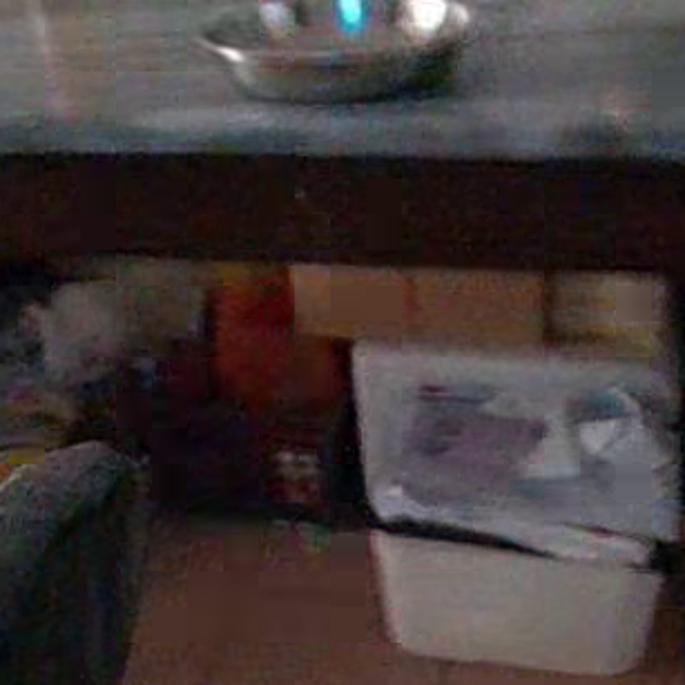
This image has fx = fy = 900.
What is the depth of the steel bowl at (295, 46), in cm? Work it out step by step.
Real size ≈ 13.2 cm
Endpoints: (206, 46), (460, 46)
Size in the image = 460 - 206 = 254 px
Distance = focal length × real size / size in the image = 900 × 13.2 / 254 = 46.8 cm
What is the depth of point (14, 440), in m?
1.124
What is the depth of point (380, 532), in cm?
91.9
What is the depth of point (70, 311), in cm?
116.2
